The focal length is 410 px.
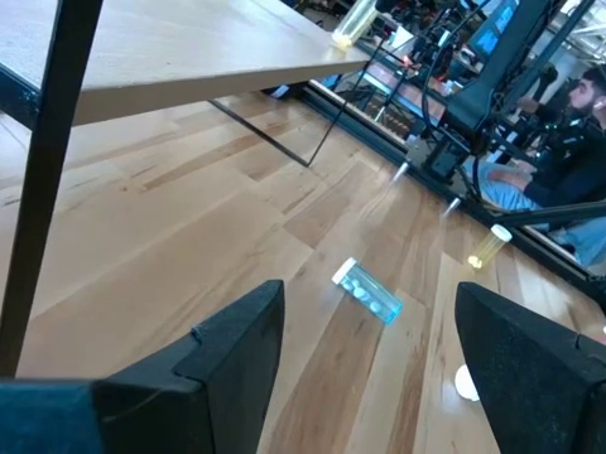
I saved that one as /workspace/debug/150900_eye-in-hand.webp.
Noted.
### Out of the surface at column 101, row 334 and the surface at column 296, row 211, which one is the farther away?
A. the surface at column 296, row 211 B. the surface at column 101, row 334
A.

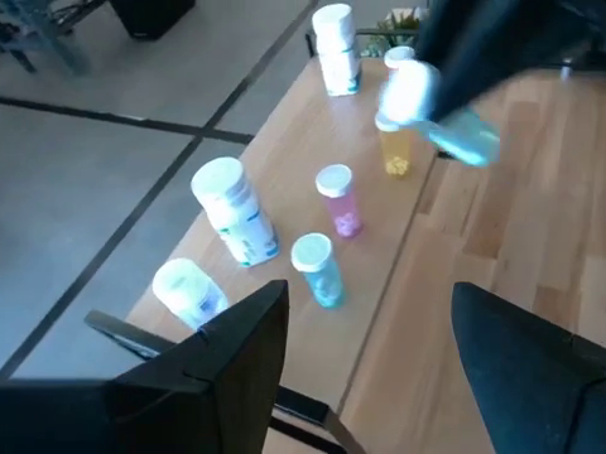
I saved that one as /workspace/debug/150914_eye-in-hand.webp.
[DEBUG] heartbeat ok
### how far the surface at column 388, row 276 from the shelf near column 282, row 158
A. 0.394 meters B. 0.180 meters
B.

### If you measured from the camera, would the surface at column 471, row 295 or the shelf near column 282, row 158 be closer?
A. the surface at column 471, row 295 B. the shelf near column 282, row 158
A.

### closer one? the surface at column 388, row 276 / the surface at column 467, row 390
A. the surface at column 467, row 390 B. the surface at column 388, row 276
B.

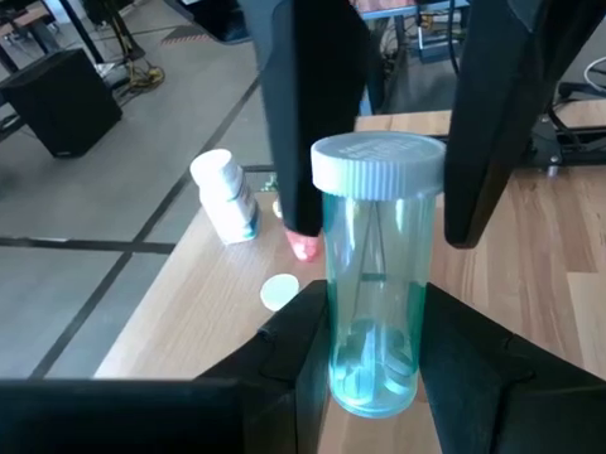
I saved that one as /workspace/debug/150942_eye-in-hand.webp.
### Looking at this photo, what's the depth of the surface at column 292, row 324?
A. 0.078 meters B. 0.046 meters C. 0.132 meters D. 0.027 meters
A.

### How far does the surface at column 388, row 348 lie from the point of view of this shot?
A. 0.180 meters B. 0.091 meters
B.

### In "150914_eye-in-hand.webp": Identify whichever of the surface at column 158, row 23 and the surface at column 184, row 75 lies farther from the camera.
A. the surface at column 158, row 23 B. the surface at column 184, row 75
A.

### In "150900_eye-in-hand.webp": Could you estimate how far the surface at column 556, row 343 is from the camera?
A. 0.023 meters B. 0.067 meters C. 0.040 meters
B.

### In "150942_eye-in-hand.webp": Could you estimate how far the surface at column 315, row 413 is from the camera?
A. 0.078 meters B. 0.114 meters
A.

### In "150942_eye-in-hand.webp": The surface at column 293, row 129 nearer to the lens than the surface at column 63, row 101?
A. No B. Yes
B.

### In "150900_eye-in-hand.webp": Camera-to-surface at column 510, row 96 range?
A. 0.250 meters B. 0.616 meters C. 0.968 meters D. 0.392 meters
B.

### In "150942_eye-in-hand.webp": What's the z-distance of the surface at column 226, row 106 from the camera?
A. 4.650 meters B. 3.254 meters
B.

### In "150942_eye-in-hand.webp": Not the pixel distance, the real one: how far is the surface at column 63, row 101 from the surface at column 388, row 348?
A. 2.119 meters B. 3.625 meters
B.

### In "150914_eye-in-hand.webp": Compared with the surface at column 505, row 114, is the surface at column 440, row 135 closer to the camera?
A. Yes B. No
A.

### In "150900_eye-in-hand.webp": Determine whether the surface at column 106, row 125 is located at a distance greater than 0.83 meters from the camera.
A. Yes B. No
B.

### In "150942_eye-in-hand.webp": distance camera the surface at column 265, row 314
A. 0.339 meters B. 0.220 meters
A.

